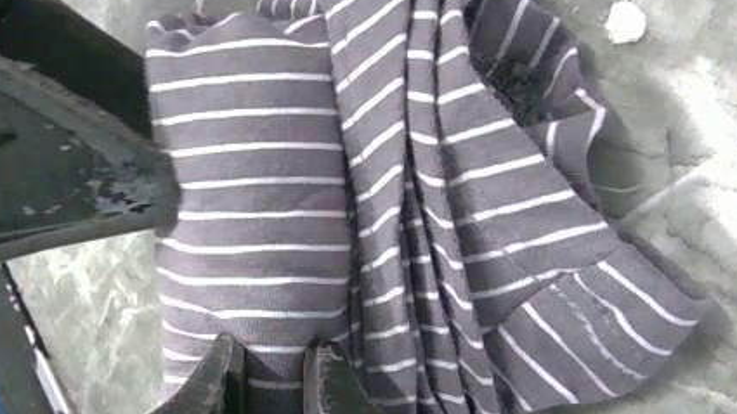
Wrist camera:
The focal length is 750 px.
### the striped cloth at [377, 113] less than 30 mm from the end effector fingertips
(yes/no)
no

